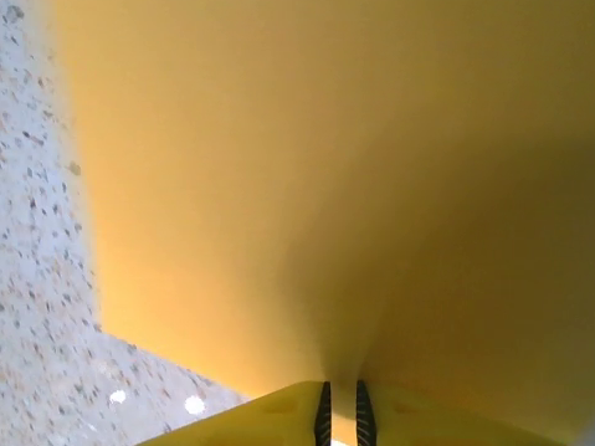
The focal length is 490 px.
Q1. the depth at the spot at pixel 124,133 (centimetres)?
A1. approximately 11 cm

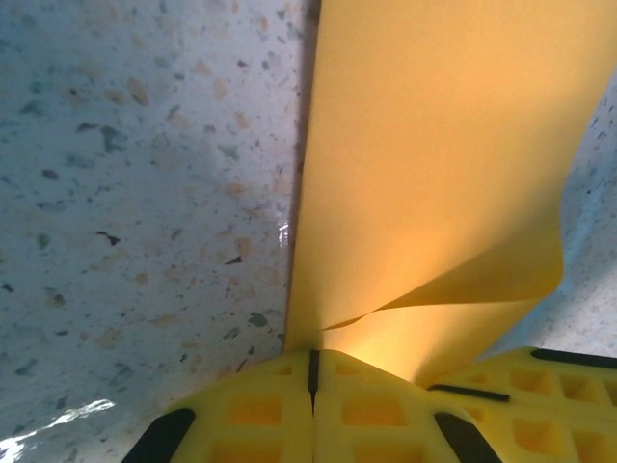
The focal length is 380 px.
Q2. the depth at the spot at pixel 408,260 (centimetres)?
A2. approximately 9 cm

